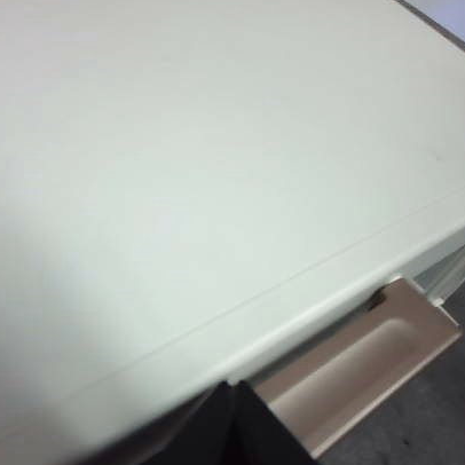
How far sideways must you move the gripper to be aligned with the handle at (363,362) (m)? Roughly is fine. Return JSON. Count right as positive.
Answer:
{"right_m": 0.04}
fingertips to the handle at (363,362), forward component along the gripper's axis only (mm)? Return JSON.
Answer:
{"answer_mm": 24}
